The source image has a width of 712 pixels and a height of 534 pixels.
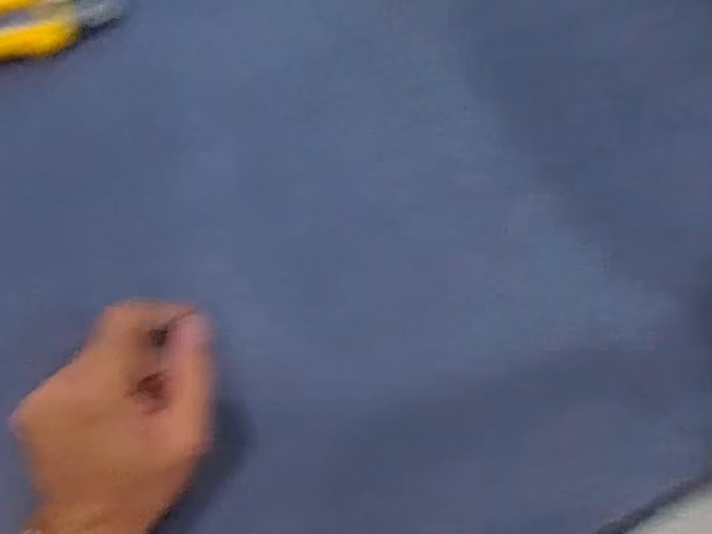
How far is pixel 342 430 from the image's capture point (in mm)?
375

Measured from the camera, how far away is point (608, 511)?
1.230 ft

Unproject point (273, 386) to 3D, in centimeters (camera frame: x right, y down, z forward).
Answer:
(-4.5, 6.4, 36.4)

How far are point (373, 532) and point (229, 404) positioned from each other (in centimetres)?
10.7

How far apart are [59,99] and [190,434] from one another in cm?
19.4

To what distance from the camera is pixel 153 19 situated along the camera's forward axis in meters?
0.372

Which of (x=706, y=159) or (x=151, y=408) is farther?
(x=706, y=159)

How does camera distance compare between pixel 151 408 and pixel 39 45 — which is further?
pixel 39 45

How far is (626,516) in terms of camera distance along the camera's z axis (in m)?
0.375

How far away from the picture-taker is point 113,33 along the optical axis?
370 mm

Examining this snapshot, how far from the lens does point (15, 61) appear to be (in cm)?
36.3

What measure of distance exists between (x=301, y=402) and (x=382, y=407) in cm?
4.5

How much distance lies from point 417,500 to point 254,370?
115 millimetres

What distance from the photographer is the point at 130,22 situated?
0.371 metres

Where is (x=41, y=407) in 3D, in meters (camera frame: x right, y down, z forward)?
(-0.150, 0.067, 0.308)

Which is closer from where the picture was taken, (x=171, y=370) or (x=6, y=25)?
(x=171, y=370)

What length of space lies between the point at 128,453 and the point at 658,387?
10.78 inches

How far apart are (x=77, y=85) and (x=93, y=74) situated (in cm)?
1.1

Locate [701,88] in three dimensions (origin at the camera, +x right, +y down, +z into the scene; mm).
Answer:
(164, -84, 374)

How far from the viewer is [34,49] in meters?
0.360

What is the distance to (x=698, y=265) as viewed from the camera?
0.381 metres
